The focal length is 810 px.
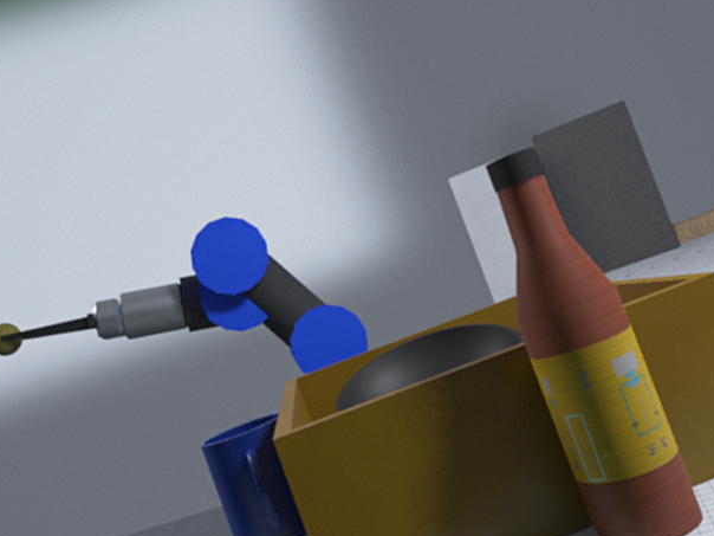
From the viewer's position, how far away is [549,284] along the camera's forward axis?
18.06 inches

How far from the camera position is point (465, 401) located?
0.506 metres

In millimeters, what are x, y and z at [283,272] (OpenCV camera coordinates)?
(-90, 6, 979)

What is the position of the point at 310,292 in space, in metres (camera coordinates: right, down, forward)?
(-0.057, 0.030, 0.988)

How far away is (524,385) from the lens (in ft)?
1.671

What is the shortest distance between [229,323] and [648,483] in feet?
1.985

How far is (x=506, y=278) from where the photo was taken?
2138 mm

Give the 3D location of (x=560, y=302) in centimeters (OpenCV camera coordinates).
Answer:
(11.3, 1.9, 45.4)

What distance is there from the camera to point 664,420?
463 millimetres

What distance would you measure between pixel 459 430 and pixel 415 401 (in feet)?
0.106

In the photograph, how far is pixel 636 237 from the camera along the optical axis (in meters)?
2.132

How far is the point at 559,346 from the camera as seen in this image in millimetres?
455

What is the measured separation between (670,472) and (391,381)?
24.8 centimetres

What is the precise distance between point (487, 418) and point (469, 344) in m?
0.144

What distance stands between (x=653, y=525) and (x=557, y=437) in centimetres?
8.0

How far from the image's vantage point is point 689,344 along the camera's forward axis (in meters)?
0.518

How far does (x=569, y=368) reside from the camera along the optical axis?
455 mm
